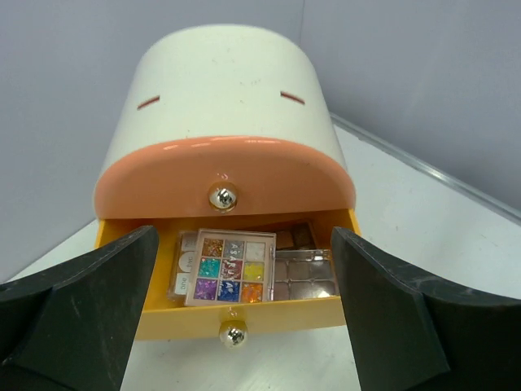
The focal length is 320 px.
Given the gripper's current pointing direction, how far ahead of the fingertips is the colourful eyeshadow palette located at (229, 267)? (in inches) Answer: 1.8 in ahead.
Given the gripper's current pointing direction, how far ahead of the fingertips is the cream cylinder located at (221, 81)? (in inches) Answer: 5.8 in ahead.
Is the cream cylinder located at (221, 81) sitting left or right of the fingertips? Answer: Confirmed: left.
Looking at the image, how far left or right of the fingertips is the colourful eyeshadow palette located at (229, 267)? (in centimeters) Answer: It's 1.6 cm left.
